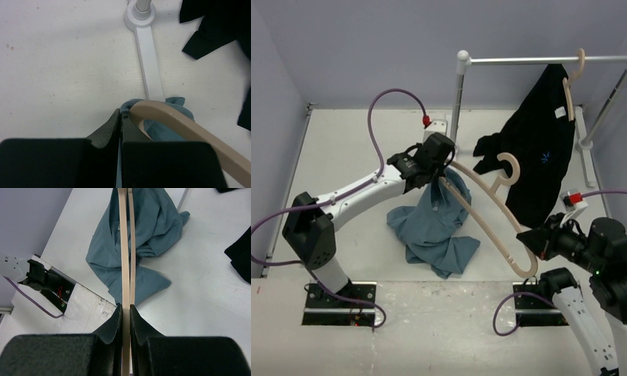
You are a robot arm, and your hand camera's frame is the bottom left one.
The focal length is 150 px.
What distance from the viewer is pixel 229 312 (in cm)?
31.5

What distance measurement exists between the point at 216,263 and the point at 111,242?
248 millimetres

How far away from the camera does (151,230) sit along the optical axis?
14.00 inches

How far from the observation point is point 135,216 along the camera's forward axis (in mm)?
365

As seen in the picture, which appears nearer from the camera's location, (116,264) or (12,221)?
(116,264)

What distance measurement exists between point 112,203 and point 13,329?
2.416 feet

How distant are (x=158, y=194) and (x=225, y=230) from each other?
17.5 cm

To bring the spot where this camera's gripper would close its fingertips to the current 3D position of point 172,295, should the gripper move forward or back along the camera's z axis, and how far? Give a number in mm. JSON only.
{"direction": "forward", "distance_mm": 234}

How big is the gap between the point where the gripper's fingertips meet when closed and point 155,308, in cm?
26.2

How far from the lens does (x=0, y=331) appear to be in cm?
77.2

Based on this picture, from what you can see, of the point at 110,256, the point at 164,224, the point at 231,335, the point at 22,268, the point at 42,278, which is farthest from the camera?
the point at 42,278

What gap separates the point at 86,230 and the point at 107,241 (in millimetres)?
297

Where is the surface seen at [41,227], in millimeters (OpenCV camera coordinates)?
(-430, -283, 756)

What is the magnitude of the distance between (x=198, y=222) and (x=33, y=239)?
29.27 inches

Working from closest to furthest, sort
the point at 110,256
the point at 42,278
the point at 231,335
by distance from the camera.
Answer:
the point at 231,335
the point at 110,256
the point at 42,278

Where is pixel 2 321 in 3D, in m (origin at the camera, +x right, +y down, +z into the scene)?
(-0.652, 0.189, 0.788)

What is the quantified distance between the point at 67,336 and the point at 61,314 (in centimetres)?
58.7

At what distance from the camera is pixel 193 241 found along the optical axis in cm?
38.7

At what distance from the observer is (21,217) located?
2.234 ft

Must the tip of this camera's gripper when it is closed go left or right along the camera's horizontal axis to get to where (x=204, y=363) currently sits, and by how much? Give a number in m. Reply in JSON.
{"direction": "right", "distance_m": 0.016}

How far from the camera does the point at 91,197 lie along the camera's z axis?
0.654 metres

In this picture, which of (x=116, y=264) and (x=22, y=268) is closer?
(x=116, y=264)

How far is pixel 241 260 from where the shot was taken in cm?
30.8

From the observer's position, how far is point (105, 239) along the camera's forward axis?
374mm

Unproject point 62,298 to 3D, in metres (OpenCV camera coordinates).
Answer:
(-0.249, 0.054, 0.580)

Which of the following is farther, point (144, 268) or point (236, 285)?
point (144, 268)

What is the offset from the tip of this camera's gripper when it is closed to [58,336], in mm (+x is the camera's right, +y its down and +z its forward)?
(-14, -6, -116)
